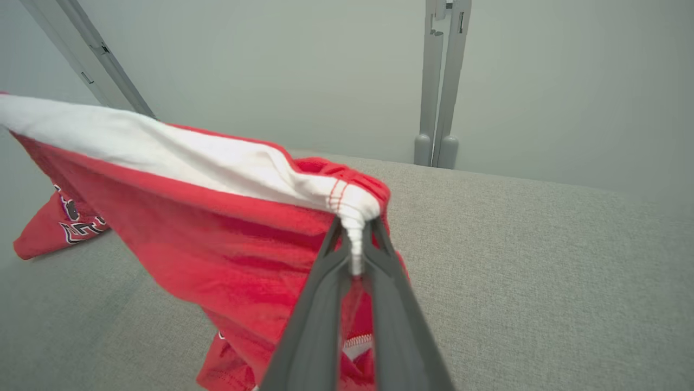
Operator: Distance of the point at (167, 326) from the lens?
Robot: ~28.1 cm
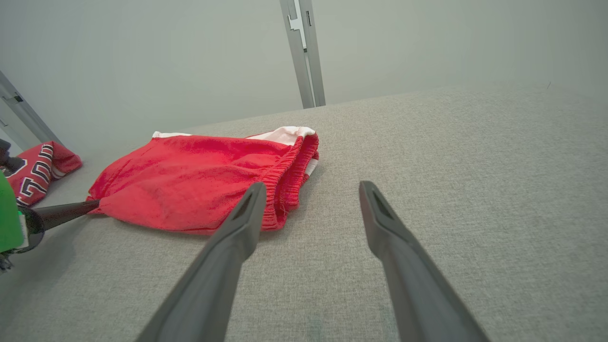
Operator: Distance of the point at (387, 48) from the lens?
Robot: ~64.3 cm
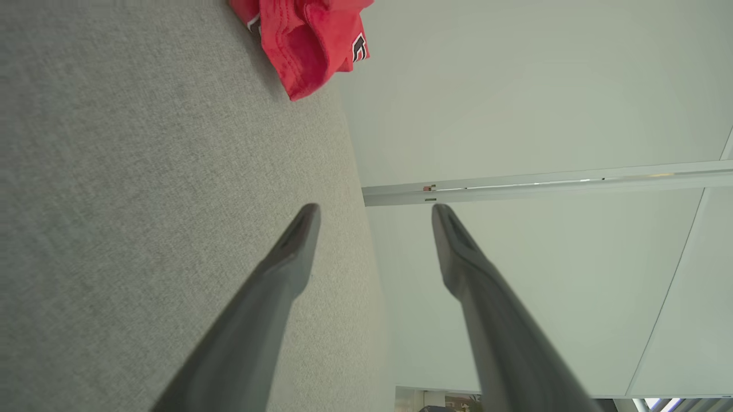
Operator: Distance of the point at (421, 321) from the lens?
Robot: ~110.4 cm
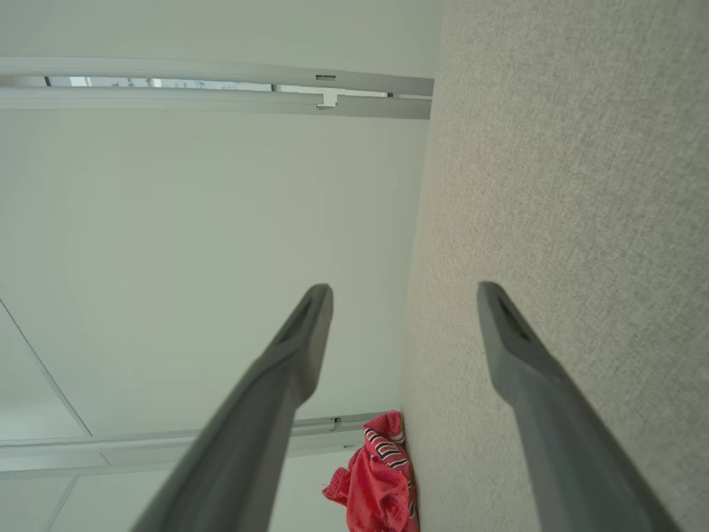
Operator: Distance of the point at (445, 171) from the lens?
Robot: ~32.7 cm
